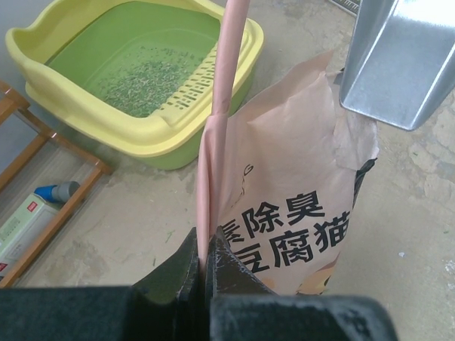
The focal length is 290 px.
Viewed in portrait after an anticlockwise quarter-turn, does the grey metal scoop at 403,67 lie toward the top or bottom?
Top
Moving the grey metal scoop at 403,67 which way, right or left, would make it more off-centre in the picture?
Right
